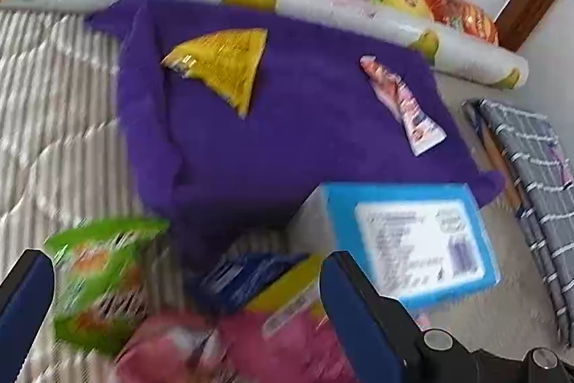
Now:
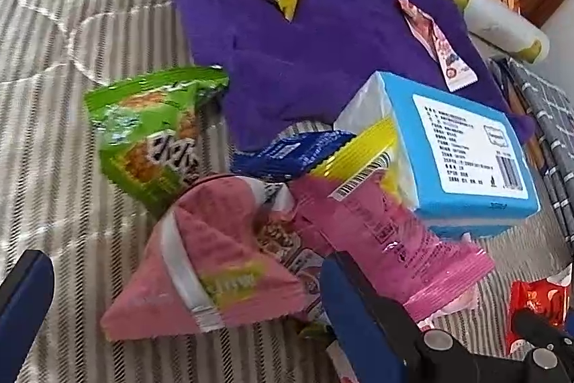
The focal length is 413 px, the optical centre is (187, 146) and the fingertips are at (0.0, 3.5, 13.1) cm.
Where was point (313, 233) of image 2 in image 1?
[245, 364]
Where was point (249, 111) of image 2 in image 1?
[193, 241]
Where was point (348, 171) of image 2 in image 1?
[279, 304]
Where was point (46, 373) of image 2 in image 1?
out of view
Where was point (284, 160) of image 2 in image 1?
[222, 293]
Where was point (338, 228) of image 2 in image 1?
[266, 361]
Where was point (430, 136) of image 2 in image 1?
[371, 248]
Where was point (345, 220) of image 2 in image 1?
[274, 353]
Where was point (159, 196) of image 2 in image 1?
[112, 341]
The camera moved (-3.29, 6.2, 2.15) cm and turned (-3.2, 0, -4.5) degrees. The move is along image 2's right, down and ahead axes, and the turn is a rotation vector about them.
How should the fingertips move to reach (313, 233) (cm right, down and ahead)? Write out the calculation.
Match in image 1: (245, 364)
Lens distortion: too large to triangulate
Estimated depth ≈ 16.6 cm
Right of the camera ≈ 5.3 cm
Down from the camera ≈ 3.7 cm
From the fingertips = (right, down, depth) - fingertips = (5.3, 3.7, 16.6) - (0.0, 3.5, 13.1) = (5.3, 0.2, 3.5) cm
Would the fingertips close on that exact spot? no
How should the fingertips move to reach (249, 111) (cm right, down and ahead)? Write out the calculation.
Match in image 1: (193, 241)
Lens distortion: small
Corrected for the turn = (193, 241) rotated by (3.2, 0, 4.5) degrees = (186, 217)
Shift in y = 217 - 111 = 106 px
Pixels from centre = 217 - 146 = 71 px
Depth = (focal length * move down - pixels from centre * move ahead) / shift = (413 * 6.2 - 71 * 2.15) / 106 = (2560.6 - 152.65) / 106 = 2407.95 / 106 = 22.7 cm
Right of the camera = (x - centre x) * depth / focal length = (249 - 187) * 22.7 / 413 = 3.4 cm
Down from the camera = (y - centre y) * depth / focal length = (111 - 146) * 22.7 / 413 = -1.9 cm
From the fingertips = (right, down, depth) - fingertips = (3.4, -1.9, 22.7) - (0.0, 3.5, 13.1) = (3.4, -5.4, 9.6) cm
Would the fingertips close on that exact spot? no
